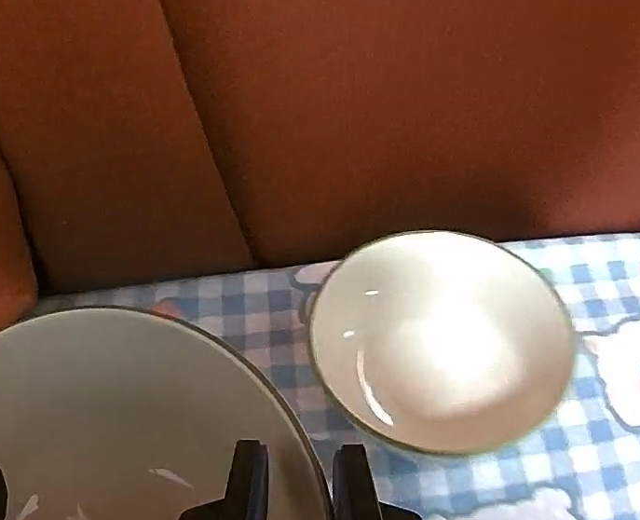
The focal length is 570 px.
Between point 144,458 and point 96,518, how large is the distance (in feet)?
0.079

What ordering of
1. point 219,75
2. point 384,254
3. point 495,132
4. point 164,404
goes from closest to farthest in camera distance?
point 164,404, point 219,75, point 384,254, point 495,132

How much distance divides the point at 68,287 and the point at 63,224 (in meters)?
0.077

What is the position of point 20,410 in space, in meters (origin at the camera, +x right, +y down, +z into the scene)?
(-0.085, 0.041, 0.144)

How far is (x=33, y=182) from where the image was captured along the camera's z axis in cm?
26.6

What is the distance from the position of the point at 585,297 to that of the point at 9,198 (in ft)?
1.149

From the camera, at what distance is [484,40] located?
266mm

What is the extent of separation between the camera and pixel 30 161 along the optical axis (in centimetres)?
25.7

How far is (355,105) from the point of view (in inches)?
11.38

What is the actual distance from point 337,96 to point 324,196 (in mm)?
71

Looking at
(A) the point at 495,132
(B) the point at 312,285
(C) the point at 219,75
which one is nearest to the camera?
(C) the point at 219,75

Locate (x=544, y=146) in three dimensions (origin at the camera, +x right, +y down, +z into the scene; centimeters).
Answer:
(13.5, -7.0, 32.4)

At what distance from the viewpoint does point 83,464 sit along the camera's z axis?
14.9cm

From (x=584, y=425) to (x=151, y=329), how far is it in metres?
0.255

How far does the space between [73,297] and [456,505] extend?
277 millimetres

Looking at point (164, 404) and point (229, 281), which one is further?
point (229, 281)

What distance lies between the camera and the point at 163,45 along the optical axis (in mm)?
235

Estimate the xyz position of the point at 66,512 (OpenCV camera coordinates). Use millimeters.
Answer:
(-74, 72, 143)

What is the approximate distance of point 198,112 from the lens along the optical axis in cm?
27.8

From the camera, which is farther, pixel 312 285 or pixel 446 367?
pixel 312 285

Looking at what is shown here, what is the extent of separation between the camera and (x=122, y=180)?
0.936 feet

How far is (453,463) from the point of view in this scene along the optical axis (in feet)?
0.926

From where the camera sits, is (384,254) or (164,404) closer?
(164,404)
